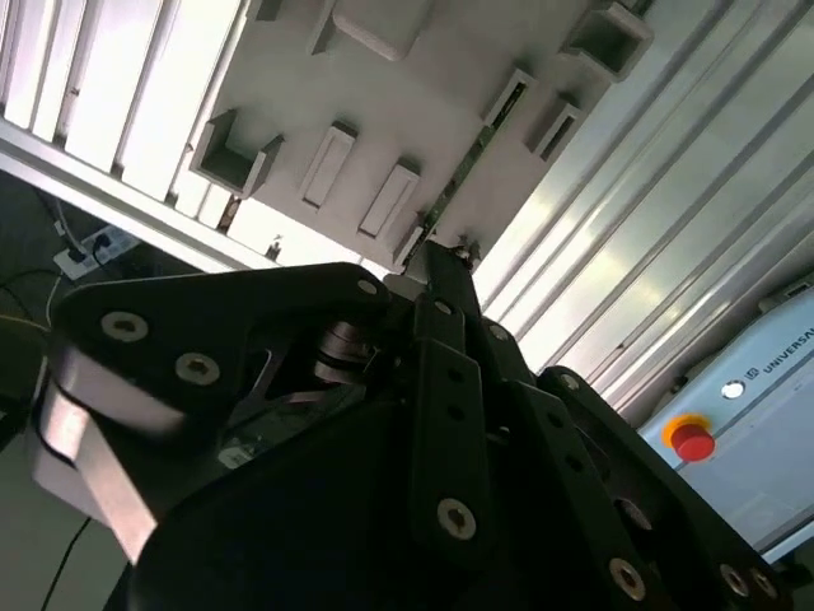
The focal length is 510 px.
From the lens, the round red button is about 380 millimetres away.
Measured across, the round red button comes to 31 millimetres.
